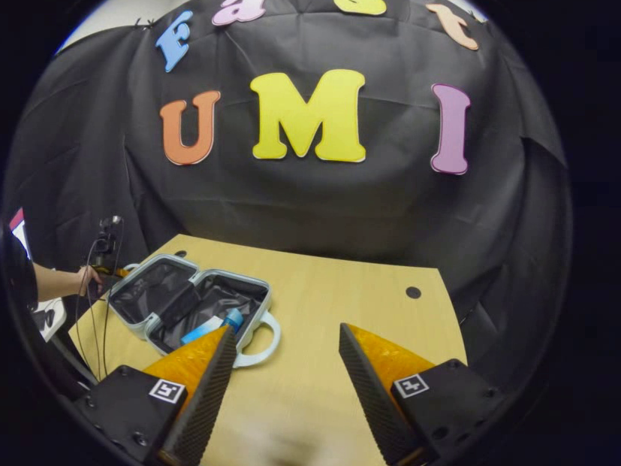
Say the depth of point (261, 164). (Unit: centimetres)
72.6 cm
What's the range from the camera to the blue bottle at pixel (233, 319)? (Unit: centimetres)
48.3 cm
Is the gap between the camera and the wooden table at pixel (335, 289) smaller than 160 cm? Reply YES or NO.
YES
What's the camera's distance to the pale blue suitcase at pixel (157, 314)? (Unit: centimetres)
43.1 cm
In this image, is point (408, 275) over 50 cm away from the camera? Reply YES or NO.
YES
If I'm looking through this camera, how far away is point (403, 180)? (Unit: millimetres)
667 mm
